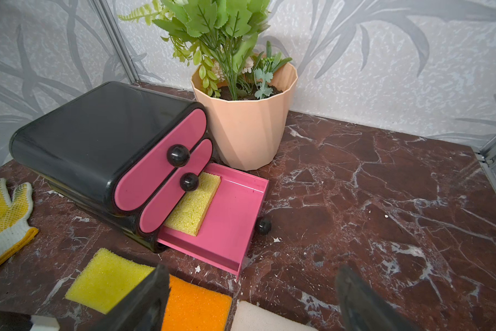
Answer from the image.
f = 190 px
[request] Using screen coordinates where y increases downward, is the dy needed to move a cursor from the yellow sponge at (192, 205) to the white sponge at (263, 317) negative or positive?
a. negative
b. positive
[reply] b.
[request] If y coordinates were measured upward from the bottom edge of the photo, which of the yellow sponge at (192, 205) or the white sponge at (263, 317) would have the smaller y?
a. the yellow sponge
b. the white sponge
[reply] b.
